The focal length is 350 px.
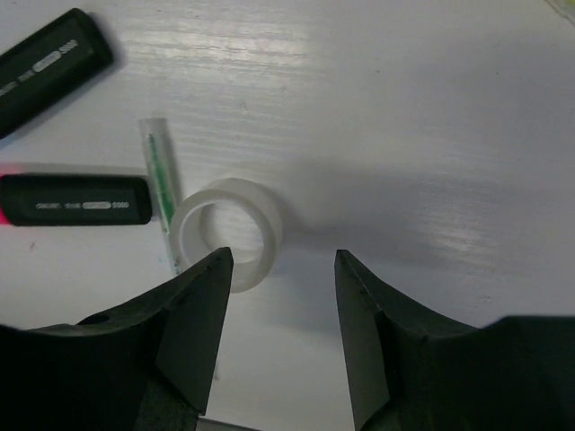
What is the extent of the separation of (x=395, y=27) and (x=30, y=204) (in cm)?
18.1

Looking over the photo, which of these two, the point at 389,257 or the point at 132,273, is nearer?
the point at 389,257

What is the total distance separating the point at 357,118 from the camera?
0.144 meters

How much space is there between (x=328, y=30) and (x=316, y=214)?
7.5 centimetres

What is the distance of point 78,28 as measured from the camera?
0.461 feet

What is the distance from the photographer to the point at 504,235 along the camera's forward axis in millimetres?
150

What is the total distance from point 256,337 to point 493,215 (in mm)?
132

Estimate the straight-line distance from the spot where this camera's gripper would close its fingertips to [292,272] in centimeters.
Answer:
2.7

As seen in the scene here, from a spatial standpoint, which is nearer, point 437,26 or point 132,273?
point 437,26

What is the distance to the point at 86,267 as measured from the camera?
0.196 meters

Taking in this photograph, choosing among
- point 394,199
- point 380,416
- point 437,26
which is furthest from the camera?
point 394,199

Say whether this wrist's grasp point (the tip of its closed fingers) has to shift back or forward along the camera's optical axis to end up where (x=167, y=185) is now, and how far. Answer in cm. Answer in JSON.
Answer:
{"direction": "forward", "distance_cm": 1.9}

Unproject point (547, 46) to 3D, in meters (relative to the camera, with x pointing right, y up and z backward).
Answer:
(0.090, 0.060, -0.124)

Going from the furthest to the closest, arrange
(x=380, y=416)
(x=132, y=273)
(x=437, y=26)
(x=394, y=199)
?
(x=132, y=273) > (x=394, y=199) > (x=437, y=26) > (x=380, y=416)

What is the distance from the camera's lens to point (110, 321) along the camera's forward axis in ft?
0.239

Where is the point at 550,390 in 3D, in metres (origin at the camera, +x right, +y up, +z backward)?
(0.022, -0.015, -0.030)

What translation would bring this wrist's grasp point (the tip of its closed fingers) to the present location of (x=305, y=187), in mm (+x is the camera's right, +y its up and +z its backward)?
(10, 31, -9)

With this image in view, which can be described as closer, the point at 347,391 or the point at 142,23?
the point at 142,23

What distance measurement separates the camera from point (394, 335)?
6.1 cm

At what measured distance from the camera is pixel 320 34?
136 millimetres

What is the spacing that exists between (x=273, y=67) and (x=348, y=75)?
3.0 centimetres

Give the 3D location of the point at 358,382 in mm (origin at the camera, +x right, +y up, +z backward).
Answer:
(16, -44, -90)

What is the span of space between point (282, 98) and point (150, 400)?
4.60 inches

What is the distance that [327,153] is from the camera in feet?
0.496

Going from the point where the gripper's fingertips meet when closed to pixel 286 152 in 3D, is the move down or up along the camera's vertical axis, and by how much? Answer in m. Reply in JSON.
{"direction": "up", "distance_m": 0.046}

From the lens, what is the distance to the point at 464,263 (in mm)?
157
